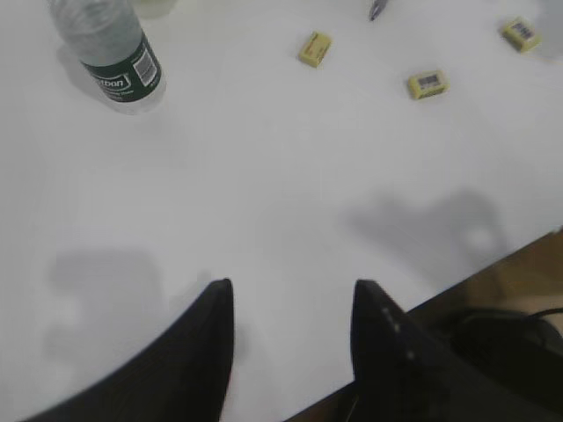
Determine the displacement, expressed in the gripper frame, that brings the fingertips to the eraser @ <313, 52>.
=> right by 1.0 in / up by 2.0 in / forward by 13.6 in
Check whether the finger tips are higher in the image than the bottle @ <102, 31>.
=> no
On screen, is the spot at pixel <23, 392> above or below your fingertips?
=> below
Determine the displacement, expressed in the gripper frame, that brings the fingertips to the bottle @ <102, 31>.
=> left by 5.4 in / up by 2.8 in / forward by 9.7 in
